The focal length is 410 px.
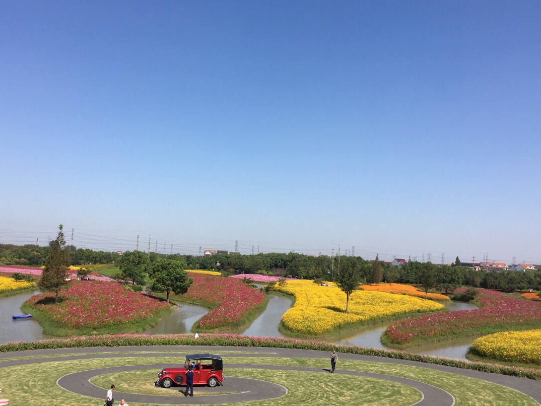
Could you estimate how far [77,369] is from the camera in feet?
99.3

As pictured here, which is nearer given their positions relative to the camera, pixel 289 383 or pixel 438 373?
pixel 289 383

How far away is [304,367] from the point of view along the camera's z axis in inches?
1375

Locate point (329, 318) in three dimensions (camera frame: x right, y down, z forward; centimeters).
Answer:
(800, 1584, 5649)

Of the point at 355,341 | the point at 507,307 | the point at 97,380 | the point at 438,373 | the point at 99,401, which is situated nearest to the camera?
the point at 99,401

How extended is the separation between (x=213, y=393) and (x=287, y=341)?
1865cm

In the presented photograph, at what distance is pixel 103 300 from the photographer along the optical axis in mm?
59536

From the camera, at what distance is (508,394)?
1154 inches

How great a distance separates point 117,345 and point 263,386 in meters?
19.1

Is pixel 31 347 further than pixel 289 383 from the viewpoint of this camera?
Yes

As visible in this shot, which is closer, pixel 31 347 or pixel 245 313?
pixel 31 347

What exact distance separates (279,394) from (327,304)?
45.4 meters

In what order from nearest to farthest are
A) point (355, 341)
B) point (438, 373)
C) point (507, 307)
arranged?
1. point (438, 373)
2. point (355, 341)
3. point (507, 307)

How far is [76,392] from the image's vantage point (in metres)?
24.8

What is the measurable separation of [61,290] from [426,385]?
62505 millimetres

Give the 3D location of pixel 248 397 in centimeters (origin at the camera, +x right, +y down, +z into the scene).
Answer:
(-138, 1213, 2552)

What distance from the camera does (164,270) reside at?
7213 cm

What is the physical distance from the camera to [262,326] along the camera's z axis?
186 ft

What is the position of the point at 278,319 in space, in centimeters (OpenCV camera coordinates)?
(121, 1791, 6298)

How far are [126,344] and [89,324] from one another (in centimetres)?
1100

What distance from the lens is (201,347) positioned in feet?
133

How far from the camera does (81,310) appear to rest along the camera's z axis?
53913mm

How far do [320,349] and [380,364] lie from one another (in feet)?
23.9
